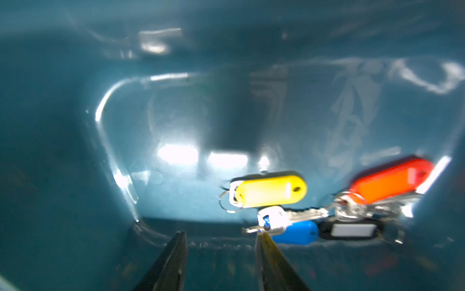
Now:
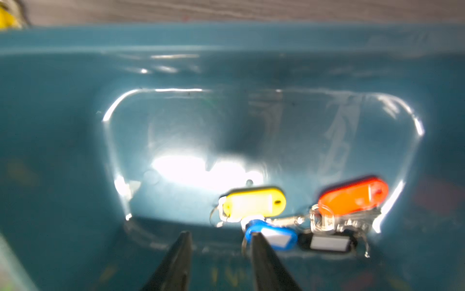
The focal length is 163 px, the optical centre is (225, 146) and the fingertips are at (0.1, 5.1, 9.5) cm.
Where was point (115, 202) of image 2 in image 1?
[120, 206]
